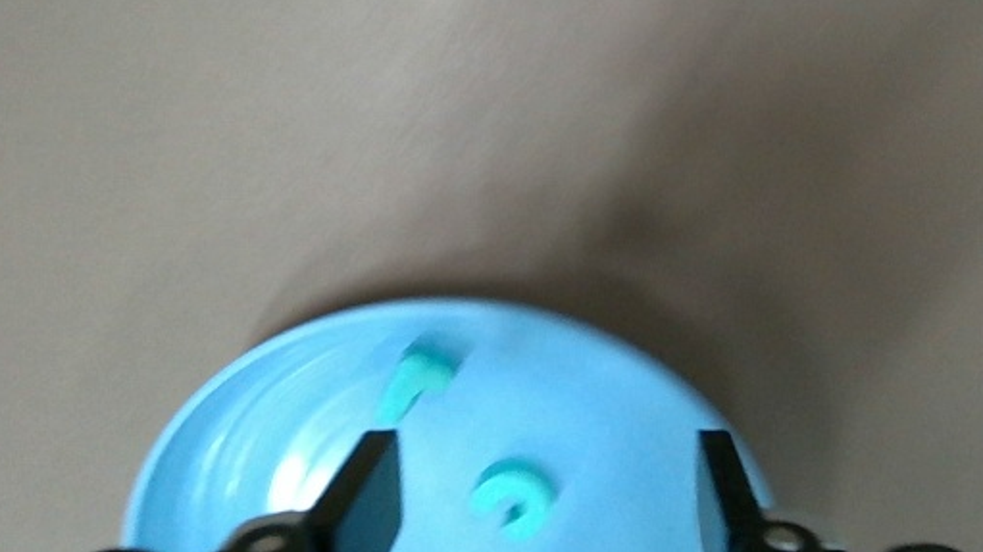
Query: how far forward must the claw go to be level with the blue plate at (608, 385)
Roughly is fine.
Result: 5 centimeters ahead.
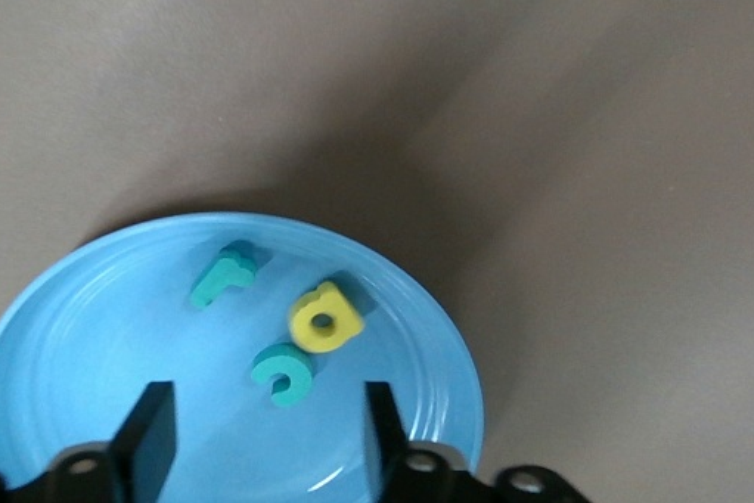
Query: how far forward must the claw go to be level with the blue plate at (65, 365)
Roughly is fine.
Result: 7 centimeters ahead.
